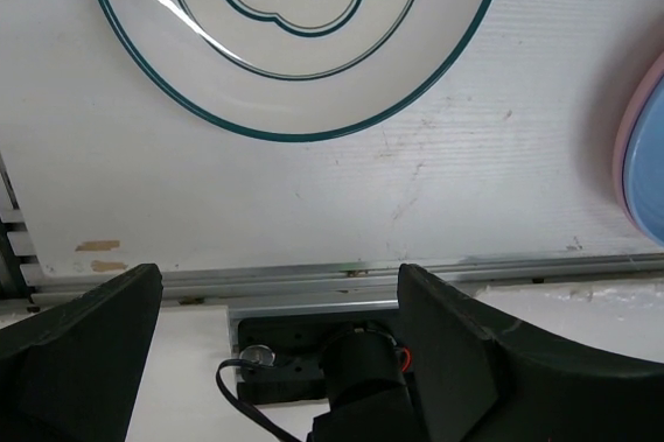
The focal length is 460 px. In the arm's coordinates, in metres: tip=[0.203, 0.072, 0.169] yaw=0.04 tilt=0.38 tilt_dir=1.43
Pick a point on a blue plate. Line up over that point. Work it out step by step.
Blue plate: pixel (644, 156)
Where the gripper would land: (267, 146)
Offset right in the picture ≈ 0.251 m
Offset up in the picture ≈ -0.023 m
Picture right, in the arm's axes = (cos(yaw), sin(yaw)) = (cos(0.04), sin(0.04)) = (0.999, 0.040)
Picture up, in the arm's axes = (-sin(yaw), cos(yaw)) = (-0.040, 0.999)
Move = offset right × picture right + offset up × picture up = 0.251 × (0.999, 0.040) + (-0.023) × (-0.040, 0.999) = (0.252, -0.013) m
New position = tip + move = (0.203, 0.072) + (0.252, -0.013) = (0.455, 0.059) m
Length of the move = √(0.252² + (-0.013)²) = 0.252 m
Lined up before the move (within 0.02 m)? 0.252 ≥ 0.02, so no
